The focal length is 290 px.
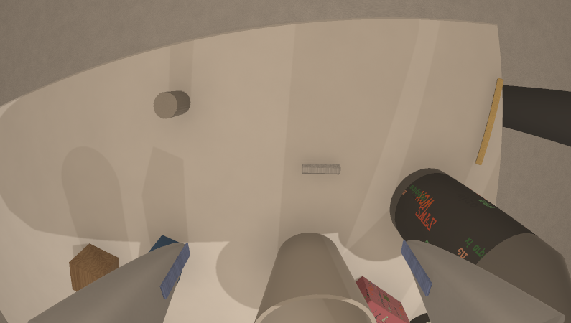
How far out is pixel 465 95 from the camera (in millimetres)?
217

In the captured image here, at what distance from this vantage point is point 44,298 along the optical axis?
0.983 feet

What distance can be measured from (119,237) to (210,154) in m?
0.141

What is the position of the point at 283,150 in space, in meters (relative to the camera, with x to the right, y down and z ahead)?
(-0.002, -0.009, 0.234)

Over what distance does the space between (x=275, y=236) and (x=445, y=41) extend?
8.99 inches

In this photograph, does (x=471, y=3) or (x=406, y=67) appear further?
(x=471, y=3)

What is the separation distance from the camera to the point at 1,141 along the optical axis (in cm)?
23.7

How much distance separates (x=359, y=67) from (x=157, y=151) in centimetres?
18.3

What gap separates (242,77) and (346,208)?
0.141 meters

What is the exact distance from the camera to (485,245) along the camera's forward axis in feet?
0.395

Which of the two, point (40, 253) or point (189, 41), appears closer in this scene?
point (189, 41)

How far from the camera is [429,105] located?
8.68 inches

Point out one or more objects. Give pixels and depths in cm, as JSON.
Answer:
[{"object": "cube", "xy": [90, 266], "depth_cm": 23.6}, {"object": "cup", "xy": [312, 278], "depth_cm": 17.3}, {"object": "cap", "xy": [171, 104], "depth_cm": 19.7}, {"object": "bottle", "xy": [484, 240], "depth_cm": 12.4}]

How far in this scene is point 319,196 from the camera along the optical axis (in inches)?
9.57

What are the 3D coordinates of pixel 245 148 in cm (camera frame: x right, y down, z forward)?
(-3.2, -1.1, 23.4)

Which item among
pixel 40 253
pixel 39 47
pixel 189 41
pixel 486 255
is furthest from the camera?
pixel 39 47

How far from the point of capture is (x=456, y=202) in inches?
6.54

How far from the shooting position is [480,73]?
0.691 feet
